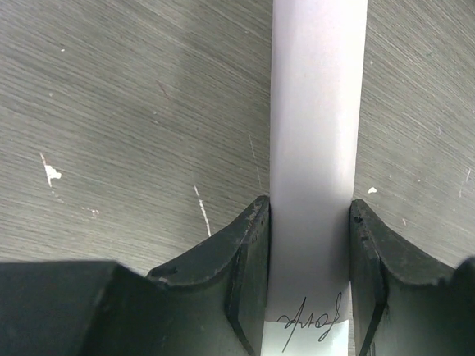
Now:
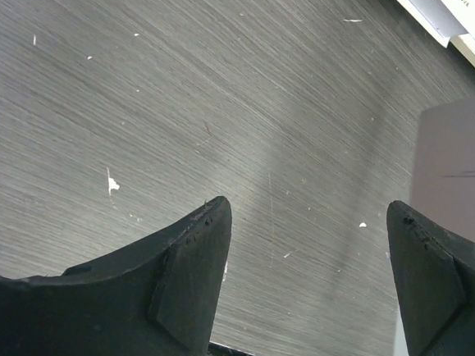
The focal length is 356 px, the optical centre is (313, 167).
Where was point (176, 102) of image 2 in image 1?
[118, 62]
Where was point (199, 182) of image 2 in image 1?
[164, 159]
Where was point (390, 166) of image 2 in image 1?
[399, 119]
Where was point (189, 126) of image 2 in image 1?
[140, 91]
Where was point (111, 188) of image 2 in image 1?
[51, 177]
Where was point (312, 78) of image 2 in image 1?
hidden
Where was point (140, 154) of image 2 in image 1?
[81, 132]
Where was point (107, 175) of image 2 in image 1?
[43, 161]
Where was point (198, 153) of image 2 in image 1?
[156, 124]
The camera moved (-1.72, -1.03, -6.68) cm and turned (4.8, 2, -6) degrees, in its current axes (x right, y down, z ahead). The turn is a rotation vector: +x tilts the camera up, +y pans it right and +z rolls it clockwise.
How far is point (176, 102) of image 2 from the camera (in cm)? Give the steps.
In image 1: (118, 62)
Lens distortion: small
With the camera's turn undone = (118, 62) rotated by (-4.8, -2, 6) degrees = (117, 72)
Shift in x = 117 - 176 = -59 px
Pixels from centre = 117 - 313 = -196 px
Depth = (focal length · move right - pixels from centre · move ahead) / shift = (356 · (-1.72) - (-196) · (-6.68)) / (-59) = (-612.32 - 1309.28) / (-59) = -1921.6 / (-59) = 32.6 cm
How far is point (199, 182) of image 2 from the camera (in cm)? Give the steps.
In image 1: (164, 159)
Lens distortion: small
With the camera's turn undone = (164, 159) rotated by (-4.8, -2, 6) degrees = (149, 172)
Shift in x = 149 - 199 = -50 px
Pixels from centre = 149 - 313 = -164 px
Depth = (focal length · move right - pixels from centre · move ahead) / shift = (356 · (-1.72) - (-164) · (-6.68)) / (-50) = (-612.32 - 1095.52) / (-50) = -1707.84 / (-50) = 34.2 cm
